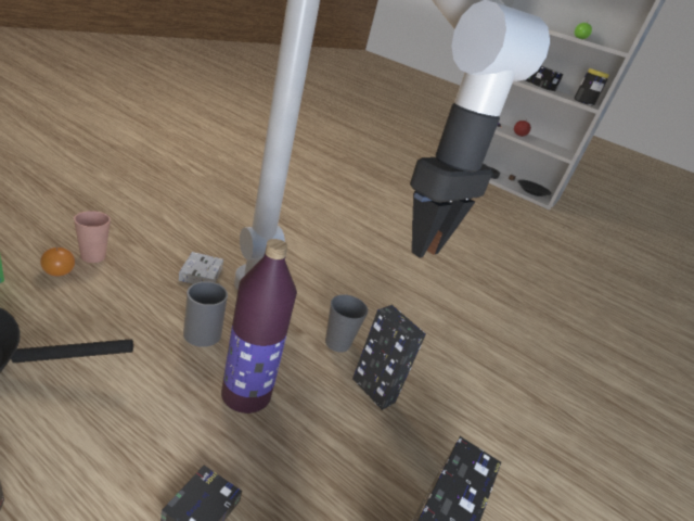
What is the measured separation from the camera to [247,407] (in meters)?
0.790

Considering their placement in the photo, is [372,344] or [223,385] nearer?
[223,385]

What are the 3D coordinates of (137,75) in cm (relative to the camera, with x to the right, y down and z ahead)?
(-99.4, -87.6, 223.9)

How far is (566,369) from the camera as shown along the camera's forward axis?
3.719 ft

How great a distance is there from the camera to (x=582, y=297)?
1471mm

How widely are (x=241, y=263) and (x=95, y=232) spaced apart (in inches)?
12.77

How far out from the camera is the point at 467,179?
559 mm

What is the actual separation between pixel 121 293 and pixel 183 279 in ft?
0.421

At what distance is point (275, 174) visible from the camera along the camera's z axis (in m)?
0.932

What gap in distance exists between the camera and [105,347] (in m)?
0.755

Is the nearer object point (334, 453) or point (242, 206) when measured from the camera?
point (334, 453)

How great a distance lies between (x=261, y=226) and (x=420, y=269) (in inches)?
21.53

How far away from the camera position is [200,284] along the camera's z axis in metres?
0.898

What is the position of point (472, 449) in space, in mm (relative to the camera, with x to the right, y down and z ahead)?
(172, 259, 648)

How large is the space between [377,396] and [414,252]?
369 mm

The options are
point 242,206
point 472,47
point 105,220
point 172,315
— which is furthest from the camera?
point 242,206

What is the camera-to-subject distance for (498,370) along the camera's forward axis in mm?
1064

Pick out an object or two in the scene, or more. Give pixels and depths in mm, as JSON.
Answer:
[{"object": "mug", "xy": [203, 316], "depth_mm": 859}, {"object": "cup", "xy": [342, 325], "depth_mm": 935}, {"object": "box", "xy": [201, 268], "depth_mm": 1060}]
